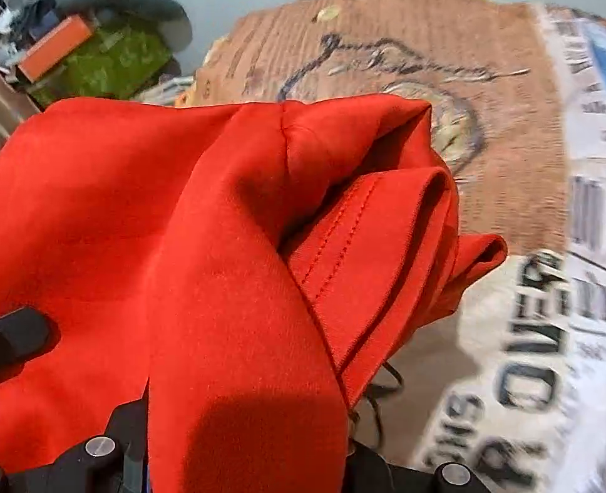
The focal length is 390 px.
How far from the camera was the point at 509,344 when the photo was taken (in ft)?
0.642

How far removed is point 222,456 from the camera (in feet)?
0.195

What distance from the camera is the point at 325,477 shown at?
63 millimetres

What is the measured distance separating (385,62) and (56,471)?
42.0 centimetres

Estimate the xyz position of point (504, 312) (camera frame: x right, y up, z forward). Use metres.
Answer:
(0.128, -0.037, 0.215)

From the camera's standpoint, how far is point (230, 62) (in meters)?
0.386

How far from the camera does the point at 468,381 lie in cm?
19.4

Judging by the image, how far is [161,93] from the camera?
2.663ft

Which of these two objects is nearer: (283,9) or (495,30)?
(495,30)

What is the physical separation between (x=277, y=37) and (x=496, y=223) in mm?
301

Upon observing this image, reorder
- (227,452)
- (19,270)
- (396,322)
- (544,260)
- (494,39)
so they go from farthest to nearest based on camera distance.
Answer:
(494,39) → (544,260) → (19,270) → (396,322) → (227,452)

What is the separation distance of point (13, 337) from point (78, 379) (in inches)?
1.20

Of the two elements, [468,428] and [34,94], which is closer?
[468,428]

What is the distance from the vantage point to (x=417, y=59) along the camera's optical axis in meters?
0.374

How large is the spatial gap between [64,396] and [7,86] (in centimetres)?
168.1

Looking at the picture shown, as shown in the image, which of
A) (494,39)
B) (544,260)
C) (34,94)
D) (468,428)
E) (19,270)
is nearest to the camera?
(19,270)

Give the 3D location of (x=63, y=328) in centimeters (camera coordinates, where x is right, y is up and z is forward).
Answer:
(-9.2, -3.1, 12.6)

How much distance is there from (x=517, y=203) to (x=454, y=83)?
169 mm

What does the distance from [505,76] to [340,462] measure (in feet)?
1.343

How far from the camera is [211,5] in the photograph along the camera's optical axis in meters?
1.211

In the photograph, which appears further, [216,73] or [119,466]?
[216,73]

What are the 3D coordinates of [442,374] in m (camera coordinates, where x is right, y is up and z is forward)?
(0.085, -0.071, 0.207)

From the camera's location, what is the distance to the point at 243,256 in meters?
0.086
